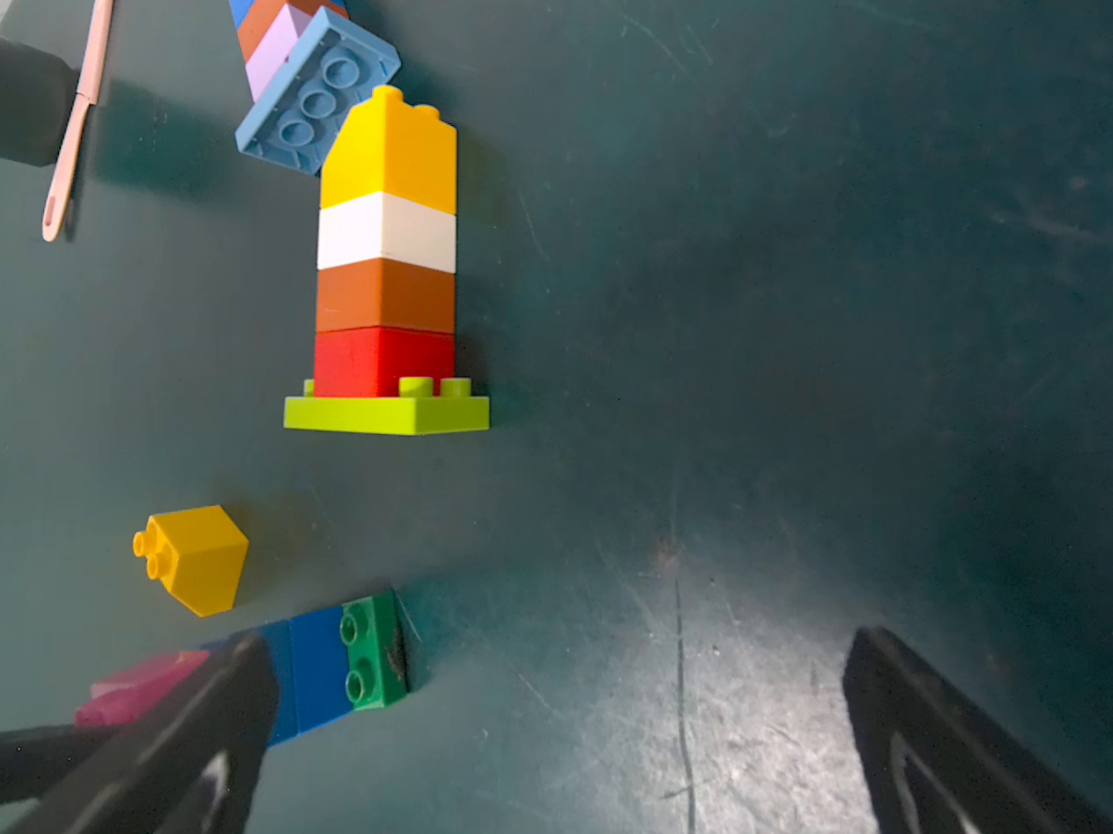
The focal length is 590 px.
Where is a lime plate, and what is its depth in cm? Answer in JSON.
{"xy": [385, 414], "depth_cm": 17.1}
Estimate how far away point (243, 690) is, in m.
0.087
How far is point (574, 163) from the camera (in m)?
0.180
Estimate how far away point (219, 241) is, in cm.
30.3
